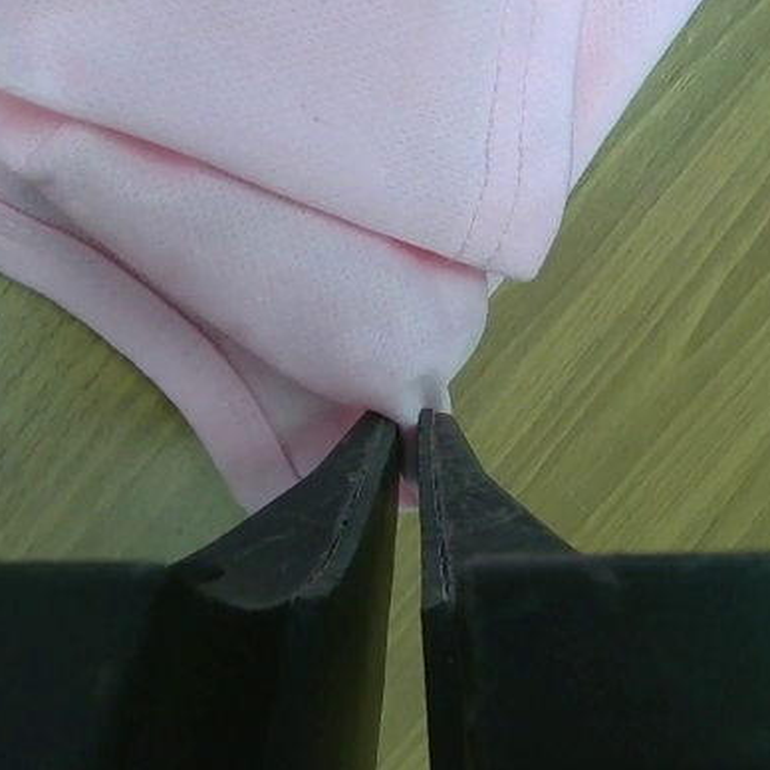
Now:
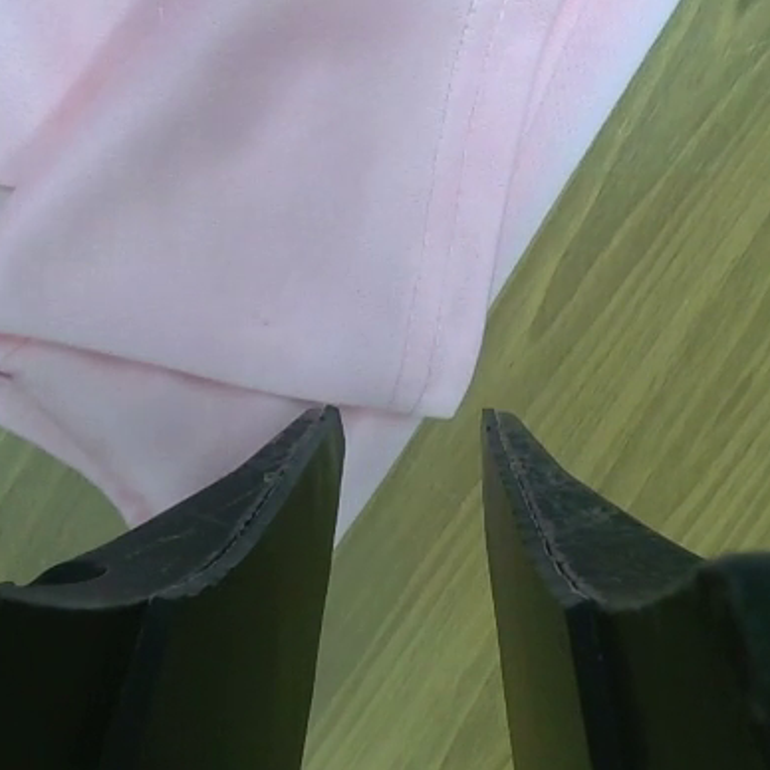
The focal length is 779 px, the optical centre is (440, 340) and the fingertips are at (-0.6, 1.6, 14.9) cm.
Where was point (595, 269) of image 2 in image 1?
[754, 291]
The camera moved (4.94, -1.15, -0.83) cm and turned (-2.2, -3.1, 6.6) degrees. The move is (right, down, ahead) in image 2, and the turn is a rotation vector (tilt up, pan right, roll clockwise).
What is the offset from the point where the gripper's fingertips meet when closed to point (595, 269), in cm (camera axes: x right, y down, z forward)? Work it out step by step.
In image 1: (754, 291)
Lens distortion: small
Corrected for the turn = (754, 291) rotated by (2.2, 3.1, -6.6) degrees = (796, 220)
Parallax in x = 796 - 595 = 201 px
Pixels from centre = 796 - 440 = 356 px
Depth = (focal length * move right - pixels from centre * move ahead) / parallax = (779 * 4.94 - 356 * (-0.83)) / 201 = (3848.26 - (-295.48)) / 201 = 4143.74 / 201 = 20.6 cm
Right of the camera = (x - centre x) * depth / focal length = (595 - 440) * 20.6 / 779 = 4.1 cm
Down from the camera = (y - centre y) * depth / focal length = (269 - 340) * 20.6 / 779 = -1.9 cm
From the fingertips = (right, down, depth) - fingertips = (4.1, -1.9, 20.6) - (-0.6, 1.6, 14.9) = (4.7, -3.5, 5.7) cm
Between the fingers? no
